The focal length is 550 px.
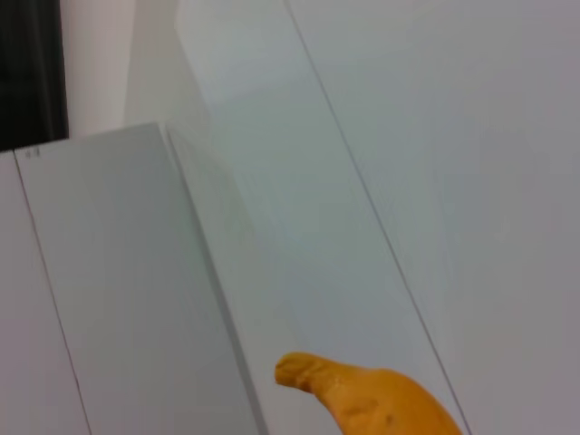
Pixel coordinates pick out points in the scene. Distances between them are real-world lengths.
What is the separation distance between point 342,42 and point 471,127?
0.194 m

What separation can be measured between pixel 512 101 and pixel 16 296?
99.1 centimetres

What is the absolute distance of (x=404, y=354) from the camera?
0.634 meters

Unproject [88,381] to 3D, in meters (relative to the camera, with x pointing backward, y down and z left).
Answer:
(-1.082, 0.316, 0.406)

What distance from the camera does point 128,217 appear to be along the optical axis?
1187mm

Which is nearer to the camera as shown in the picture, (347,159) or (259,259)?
(347,159)

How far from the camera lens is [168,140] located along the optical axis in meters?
1.244

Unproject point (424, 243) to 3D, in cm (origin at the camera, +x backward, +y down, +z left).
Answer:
(-55.6, 2.3, -13.0)

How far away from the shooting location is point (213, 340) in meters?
1.180

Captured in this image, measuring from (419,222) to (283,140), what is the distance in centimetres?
27.6

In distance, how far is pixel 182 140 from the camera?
1.158 meters

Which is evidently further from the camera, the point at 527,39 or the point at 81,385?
the point at 81,385

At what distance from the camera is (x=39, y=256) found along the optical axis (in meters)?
1.110

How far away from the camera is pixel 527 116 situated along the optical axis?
1.372 feet

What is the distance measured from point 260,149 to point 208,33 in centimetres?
21.7

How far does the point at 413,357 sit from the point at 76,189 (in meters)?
0.838

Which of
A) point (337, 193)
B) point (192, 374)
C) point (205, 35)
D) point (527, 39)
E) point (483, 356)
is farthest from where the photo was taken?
point (192, 374)

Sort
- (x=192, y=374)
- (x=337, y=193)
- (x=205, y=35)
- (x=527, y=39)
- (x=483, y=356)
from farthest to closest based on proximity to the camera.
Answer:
1. (x=192, y=374)
2. (x=205, y=35)
3. (x=337, y=193)
4. (x=483, y=356)
5. (x=527, y=39)

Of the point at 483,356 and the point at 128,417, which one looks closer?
the point at 483,356

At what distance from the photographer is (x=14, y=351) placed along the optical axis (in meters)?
1.050

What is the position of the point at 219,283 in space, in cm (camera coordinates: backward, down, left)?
(-118.6, 13.6, 16.5)

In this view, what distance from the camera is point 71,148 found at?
3.887 ft

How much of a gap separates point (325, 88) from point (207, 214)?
0.566 metres
